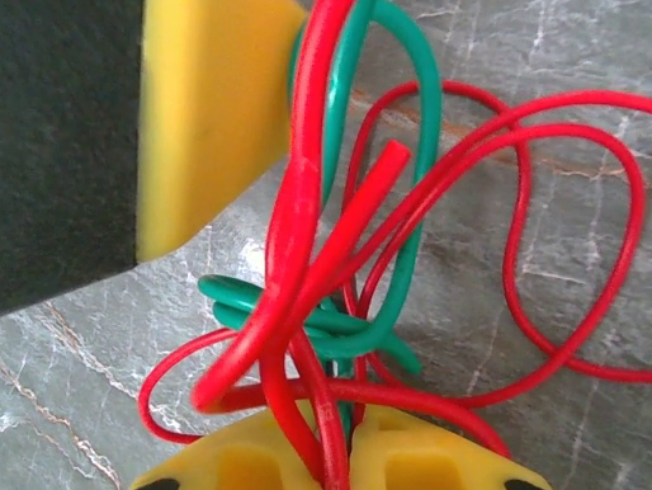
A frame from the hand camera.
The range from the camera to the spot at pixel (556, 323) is 8.2 centimeters.
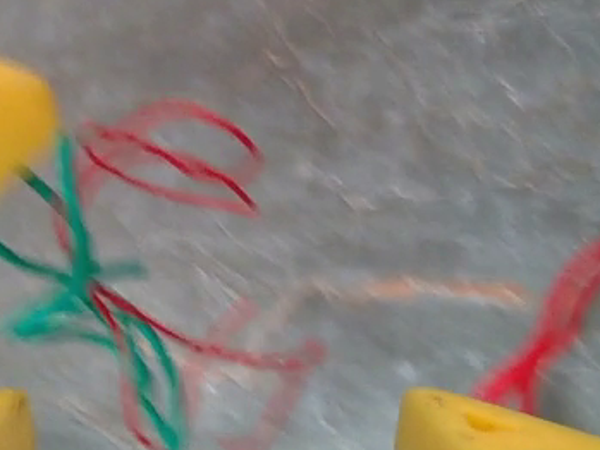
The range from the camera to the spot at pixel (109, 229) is 31.1 centimeters.
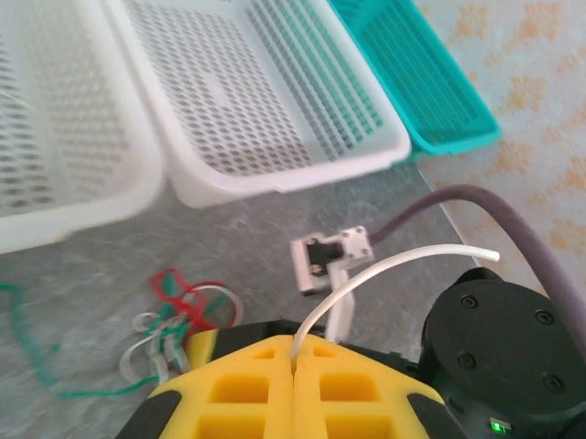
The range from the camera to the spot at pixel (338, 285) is 21.9 centimeters.
